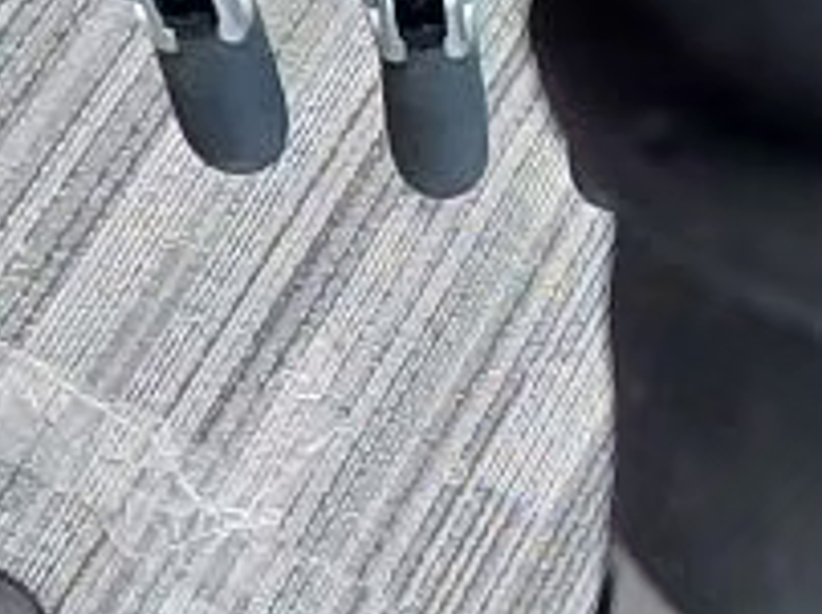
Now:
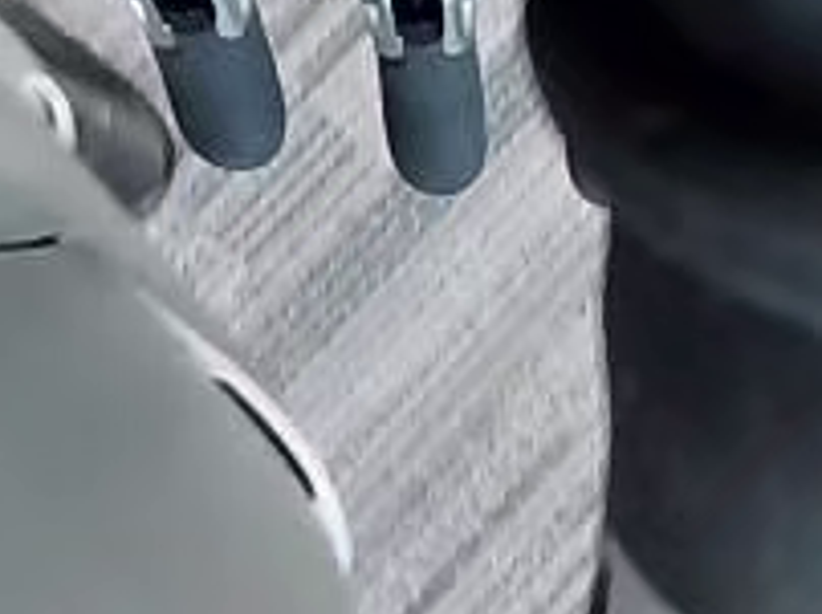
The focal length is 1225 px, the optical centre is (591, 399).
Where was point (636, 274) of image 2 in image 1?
on the gripper
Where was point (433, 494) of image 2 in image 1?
out of view
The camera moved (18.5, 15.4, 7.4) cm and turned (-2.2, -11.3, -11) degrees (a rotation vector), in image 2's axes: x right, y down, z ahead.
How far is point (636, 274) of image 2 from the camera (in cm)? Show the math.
Same point in image 1: it moves with the camera, so can't triangulate
Estimated depth ≈ 6.4 cm
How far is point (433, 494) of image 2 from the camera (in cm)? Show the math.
Same point in image 1: out of view, so can't triangulate
Estimated depth ≈ 55.6 cm
